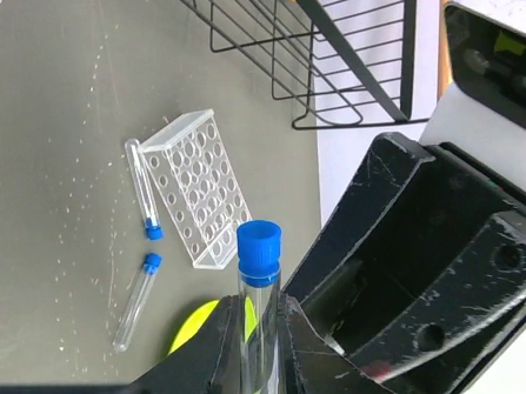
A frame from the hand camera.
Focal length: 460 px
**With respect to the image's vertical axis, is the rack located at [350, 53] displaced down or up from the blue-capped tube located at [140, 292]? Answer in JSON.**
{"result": "up"}

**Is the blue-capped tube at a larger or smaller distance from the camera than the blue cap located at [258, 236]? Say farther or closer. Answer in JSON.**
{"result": "farther"}

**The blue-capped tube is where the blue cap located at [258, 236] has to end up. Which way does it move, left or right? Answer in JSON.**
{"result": "left"}

